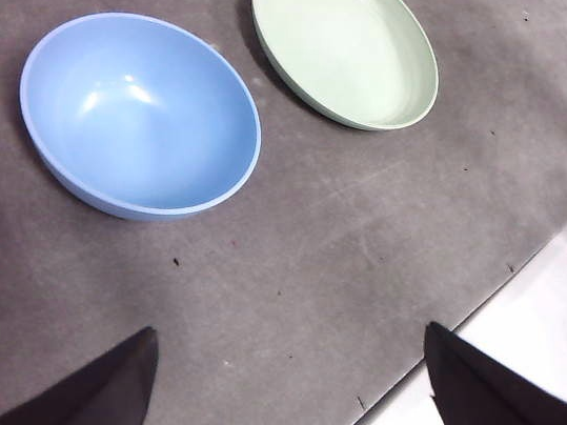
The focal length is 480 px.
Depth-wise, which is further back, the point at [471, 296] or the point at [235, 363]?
The point at [471, 296].
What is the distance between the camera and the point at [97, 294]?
28.1 cm.
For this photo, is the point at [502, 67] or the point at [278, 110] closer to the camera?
The point at [278, 110].
